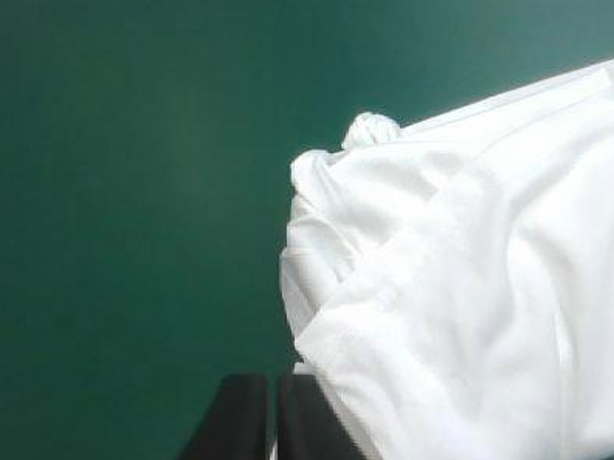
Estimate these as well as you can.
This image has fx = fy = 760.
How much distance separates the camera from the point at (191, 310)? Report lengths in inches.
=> 17.2
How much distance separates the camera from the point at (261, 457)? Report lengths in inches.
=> 3.9
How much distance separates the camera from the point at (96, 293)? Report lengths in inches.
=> 18.2
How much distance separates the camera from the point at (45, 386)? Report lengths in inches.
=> 18.1
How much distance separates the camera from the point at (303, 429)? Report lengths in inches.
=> 3.8
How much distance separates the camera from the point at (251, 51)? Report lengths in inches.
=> 18.1
